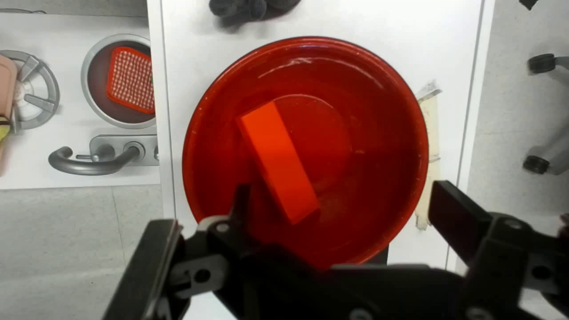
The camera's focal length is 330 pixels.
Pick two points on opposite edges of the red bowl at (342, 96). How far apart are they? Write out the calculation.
Actual span ≈ 14.9 cm
Opposite edges: (199, 103), (422, 189)
Apparent span = √((422 - 199)² + (189 - 103)²) = 239 px
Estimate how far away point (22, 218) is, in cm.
106.0
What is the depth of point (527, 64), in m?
1.175
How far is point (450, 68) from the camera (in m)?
0.253
